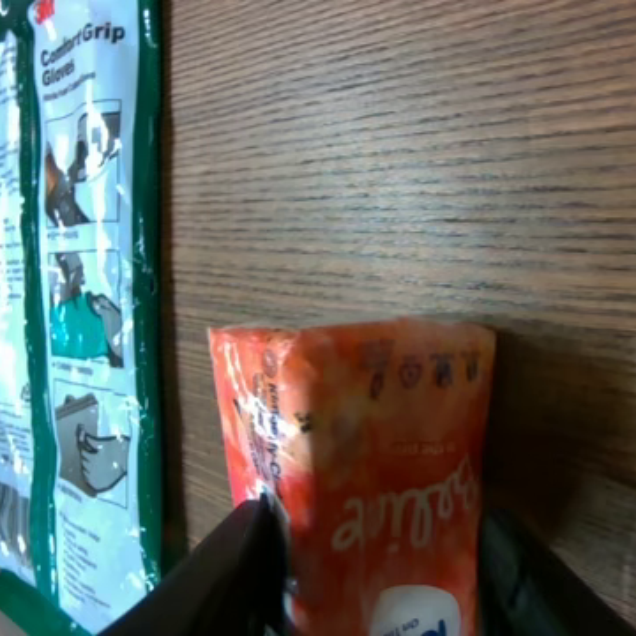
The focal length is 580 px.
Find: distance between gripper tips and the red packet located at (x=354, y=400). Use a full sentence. Right now, the red packet located at (x=354, y=400) is 2.7 cm from the gripper tips.
